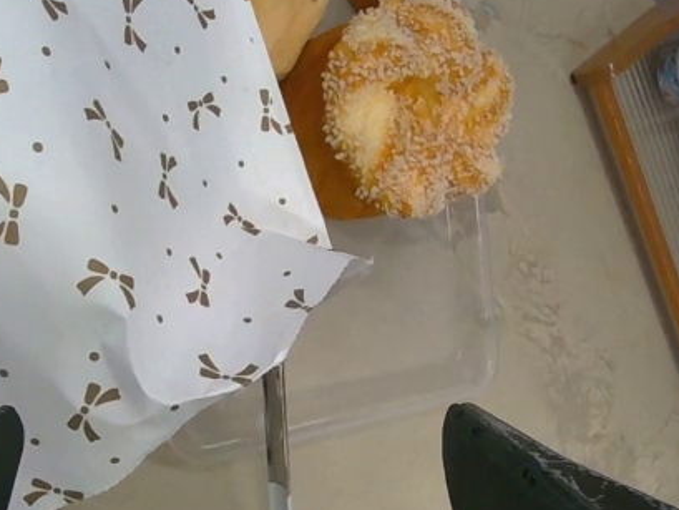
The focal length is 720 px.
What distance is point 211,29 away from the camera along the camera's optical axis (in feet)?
0.82

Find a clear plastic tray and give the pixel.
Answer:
(414, 361)

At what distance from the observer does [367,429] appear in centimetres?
44.2

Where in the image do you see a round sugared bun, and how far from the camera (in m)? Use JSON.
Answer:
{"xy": [414, 95], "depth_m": 0.379}

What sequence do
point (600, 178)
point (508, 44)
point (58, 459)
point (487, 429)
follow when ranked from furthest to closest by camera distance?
point (600, 178)
point (508, 44)
point (58, 459)
point (487, 429)

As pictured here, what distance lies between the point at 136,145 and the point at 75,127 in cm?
2.7

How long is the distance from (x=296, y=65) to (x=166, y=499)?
23.5cm

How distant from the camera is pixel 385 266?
45.9 cm

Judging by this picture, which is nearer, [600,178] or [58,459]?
[58,459]

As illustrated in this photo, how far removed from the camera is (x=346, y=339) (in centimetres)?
43.5

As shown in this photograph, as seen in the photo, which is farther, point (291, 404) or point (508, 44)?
point (508, 44)

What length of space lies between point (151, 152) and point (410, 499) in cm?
32.6

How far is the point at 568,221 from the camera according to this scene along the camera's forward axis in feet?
1.91

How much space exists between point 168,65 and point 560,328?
1.389ft

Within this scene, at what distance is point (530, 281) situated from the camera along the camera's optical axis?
54.9 centimetres

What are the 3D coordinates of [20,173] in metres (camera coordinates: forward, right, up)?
(0.175, -0.081, 0.021)

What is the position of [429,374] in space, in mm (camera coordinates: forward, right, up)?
(477, 58, -79)

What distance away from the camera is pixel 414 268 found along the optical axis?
0.47 metres

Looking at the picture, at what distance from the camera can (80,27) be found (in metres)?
0.20
